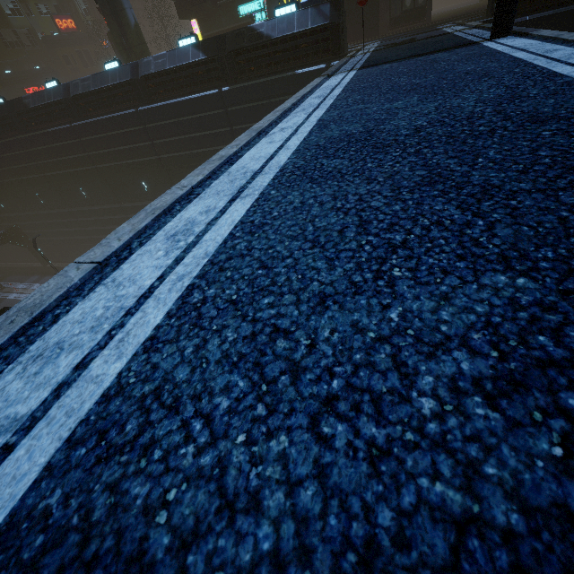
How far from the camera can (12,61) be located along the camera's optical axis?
127 ft

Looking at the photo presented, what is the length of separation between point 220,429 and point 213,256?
3.55 feet

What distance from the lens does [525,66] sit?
12.7 feet

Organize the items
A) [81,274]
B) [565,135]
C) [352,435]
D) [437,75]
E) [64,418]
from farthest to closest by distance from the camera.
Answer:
1. [437,75]
2. [565,135]
3. [81,274]
4. [64,418]
5. [352,435]

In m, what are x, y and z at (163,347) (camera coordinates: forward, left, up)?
(1.24, 0.53, -0.26)

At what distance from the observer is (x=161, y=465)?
87 cm

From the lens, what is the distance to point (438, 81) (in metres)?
4.35

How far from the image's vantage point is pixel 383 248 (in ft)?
4.78

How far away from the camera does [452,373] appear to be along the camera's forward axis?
0.90 m

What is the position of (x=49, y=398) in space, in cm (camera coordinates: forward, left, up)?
(116, 96, -45)

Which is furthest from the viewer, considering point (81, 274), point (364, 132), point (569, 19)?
point (569, 19)

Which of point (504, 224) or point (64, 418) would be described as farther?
point (504, 224)

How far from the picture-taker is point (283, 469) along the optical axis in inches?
31.1

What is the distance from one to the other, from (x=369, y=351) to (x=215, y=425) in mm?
576

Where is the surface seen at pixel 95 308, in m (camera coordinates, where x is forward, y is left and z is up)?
(1.59, 1.06, -0.12)

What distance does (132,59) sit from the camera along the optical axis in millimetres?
19922

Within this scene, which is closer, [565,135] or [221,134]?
[565,135]

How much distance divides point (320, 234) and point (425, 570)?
55.7 inches

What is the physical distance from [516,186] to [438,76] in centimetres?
423

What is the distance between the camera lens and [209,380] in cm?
106

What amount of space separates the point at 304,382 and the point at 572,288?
1.03m

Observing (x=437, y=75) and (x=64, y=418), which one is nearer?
(x=64, y=418)

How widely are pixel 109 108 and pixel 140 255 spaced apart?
22606 millimetres
